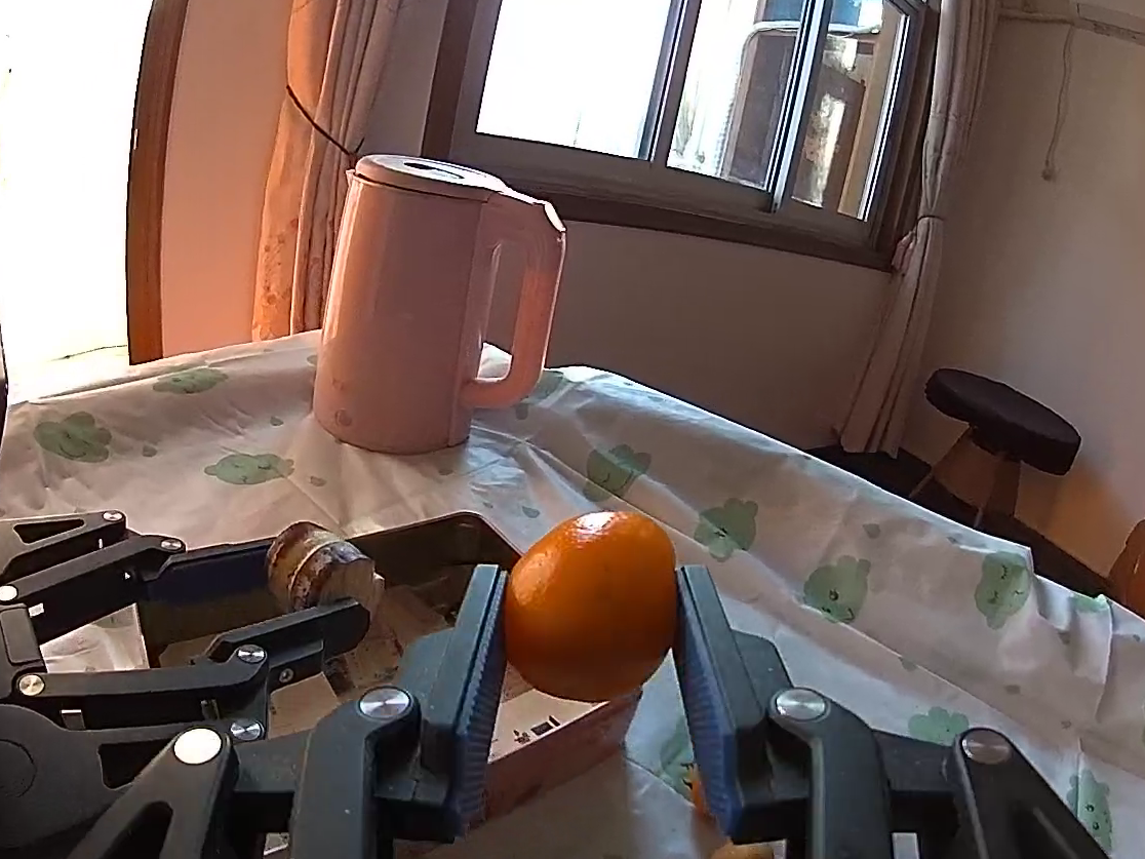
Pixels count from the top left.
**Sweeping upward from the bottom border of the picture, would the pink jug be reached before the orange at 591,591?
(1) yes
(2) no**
2

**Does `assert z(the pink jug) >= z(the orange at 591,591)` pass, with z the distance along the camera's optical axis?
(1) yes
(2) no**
1

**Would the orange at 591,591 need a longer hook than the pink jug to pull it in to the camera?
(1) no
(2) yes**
1

